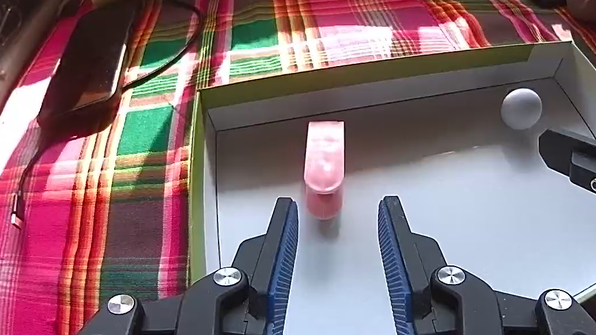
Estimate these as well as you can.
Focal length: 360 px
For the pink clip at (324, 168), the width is 17 mm.
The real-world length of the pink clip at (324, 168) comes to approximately 48 mm.
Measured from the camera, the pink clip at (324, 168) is 156 mm away.
